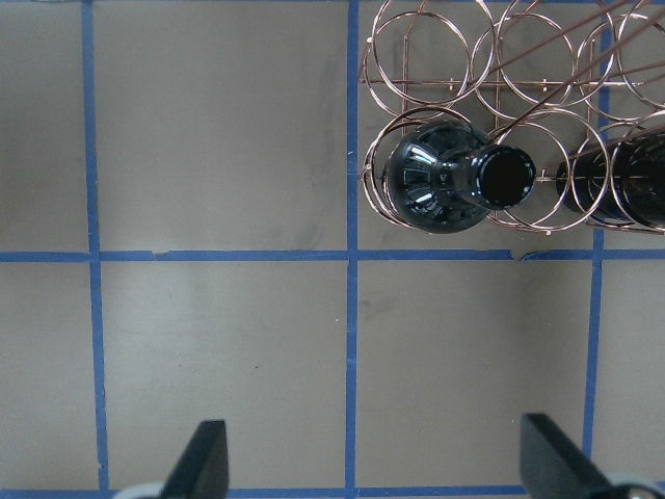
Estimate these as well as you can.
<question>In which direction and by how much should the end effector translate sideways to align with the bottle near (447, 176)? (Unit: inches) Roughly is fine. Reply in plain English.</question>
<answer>The arm's lateral step to align the jaws with the bottle near (447, 176) is 2 inches to the right.</answer>
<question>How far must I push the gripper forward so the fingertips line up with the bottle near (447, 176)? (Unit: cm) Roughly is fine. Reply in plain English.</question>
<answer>Counting only the direction the gripper points, the bottle near (447, 176) is ahead of the jaw tips by 11 centimeters.</answer>
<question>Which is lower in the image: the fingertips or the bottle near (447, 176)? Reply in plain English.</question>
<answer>The fingertips are lower in the image.</answer>
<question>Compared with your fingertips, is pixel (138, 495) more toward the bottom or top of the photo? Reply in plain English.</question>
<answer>Pixel (138, 495) is closer to the bottom edge than the fingertips.</answer>
